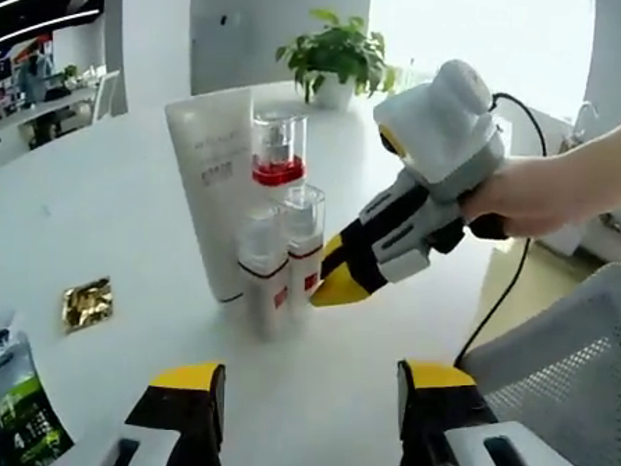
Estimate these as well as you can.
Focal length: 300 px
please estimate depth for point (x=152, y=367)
~20 centimeters.
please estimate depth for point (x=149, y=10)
~180 centimeters.
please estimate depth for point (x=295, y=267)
~21 centimeters.
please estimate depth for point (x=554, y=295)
~139 centimeters.
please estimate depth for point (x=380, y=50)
~86 centimeters.
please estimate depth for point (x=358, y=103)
~107 centimeters.
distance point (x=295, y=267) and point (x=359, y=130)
~64 centimeters.
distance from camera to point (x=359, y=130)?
~76 centimeters.
